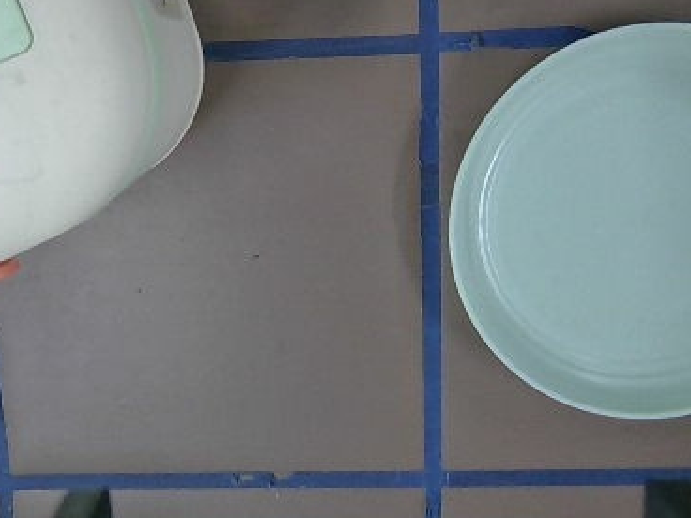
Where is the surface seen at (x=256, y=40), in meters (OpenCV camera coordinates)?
(-0.046, -0.114, 0.442)

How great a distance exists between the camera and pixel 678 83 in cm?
43.4

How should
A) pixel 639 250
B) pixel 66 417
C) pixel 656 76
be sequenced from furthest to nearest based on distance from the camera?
pixel 66 417
pixel 639 250
pixel 656 76

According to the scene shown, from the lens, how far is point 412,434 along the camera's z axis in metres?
0.498

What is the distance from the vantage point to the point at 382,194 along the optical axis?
46.3 centimetres

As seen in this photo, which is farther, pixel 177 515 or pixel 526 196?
pixel 177 515

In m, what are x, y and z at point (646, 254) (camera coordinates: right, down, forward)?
(0.157, -0.003, 0.461)

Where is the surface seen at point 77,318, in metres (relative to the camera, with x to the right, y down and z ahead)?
(-0.149, 0.033, 0.484)

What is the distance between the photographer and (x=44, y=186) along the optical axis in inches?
11.05

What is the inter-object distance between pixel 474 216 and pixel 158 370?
19.5 cm

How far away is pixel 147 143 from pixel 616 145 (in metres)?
0.250

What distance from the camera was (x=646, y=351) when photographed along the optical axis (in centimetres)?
47.3

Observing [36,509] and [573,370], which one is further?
[36,509]

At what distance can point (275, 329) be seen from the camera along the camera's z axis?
483 mm

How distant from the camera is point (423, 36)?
440 millimetres

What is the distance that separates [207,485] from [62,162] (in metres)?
0.281

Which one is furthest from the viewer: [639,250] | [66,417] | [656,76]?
[66,417]

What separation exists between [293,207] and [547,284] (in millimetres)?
140

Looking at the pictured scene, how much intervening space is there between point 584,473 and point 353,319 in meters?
0.156

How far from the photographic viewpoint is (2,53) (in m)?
0.265

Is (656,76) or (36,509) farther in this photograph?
(36,509)

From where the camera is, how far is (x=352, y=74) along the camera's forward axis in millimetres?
446

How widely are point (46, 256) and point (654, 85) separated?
334mm
